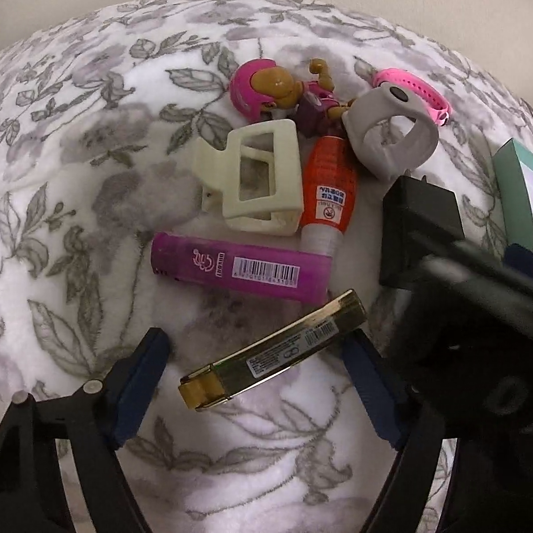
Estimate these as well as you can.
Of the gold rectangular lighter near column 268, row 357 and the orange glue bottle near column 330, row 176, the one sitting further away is the orange glue bottle.
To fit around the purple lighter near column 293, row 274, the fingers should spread 1.9 centimeters.
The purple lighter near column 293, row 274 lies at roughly 10.4 centimeters from the camera.
